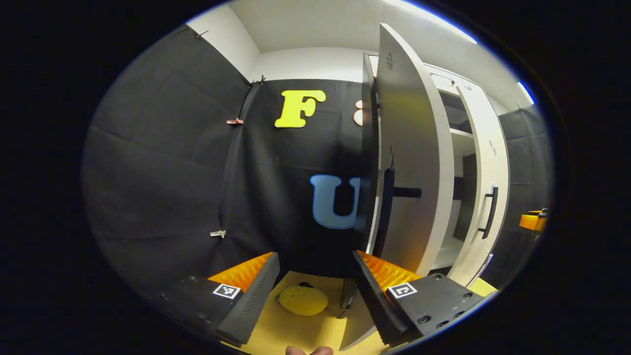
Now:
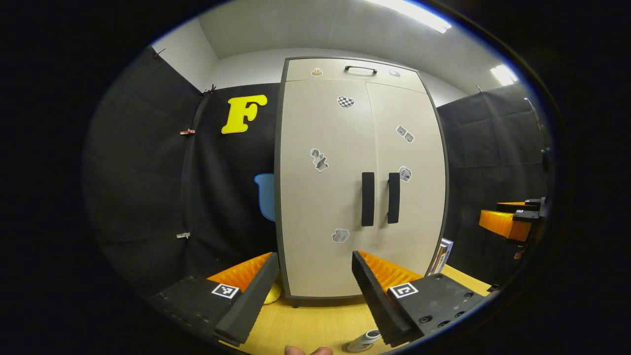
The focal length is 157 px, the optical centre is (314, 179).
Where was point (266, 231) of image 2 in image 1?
[315, 237]
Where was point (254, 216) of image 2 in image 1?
[304, 218]
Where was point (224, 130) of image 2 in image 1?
[277, 123]
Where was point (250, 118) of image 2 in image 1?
[308, 113]
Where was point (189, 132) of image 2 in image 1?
[237, 122]
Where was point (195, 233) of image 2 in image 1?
[232, 232]
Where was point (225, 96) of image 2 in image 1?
[277, 88]
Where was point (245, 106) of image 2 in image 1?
[302, 100]
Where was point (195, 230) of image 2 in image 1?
[232, 228]
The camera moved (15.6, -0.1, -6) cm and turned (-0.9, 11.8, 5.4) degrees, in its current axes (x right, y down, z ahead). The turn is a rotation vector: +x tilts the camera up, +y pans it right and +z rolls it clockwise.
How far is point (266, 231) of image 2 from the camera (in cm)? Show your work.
In image 1: (315, 237)
Lens distortion: too large to triangulate
Estimated depth ≈ 85.7 cm
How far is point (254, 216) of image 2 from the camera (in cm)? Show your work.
In image 1: (304, 218)
Lens distortion: too large to triangulate
Estimated depth ≈ 85.2 cm
